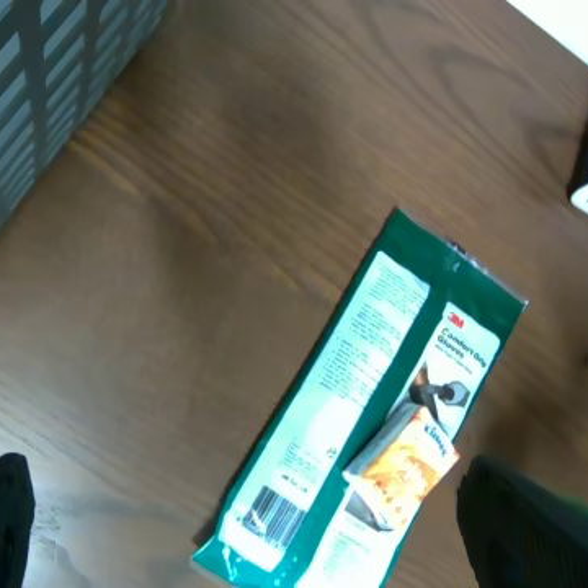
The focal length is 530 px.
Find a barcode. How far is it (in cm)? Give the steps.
Location: (275, 515)
Endpoints: (251, 504), (294, 532)
Size in pixels = √((294 − 251)² + (532 − 504)²) = 51 px
Real size ≈ 3.6 cm
Distance = focal length × real size ÷ size in pixels = 530 × 3.6 ÷ 51 = 37.4 cm
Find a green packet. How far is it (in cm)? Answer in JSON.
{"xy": [425, 317], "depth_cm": 41.5}
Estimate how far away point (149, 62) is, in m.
0.388
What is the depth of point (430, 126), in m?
0.451
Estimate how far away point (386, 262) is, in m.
0.416
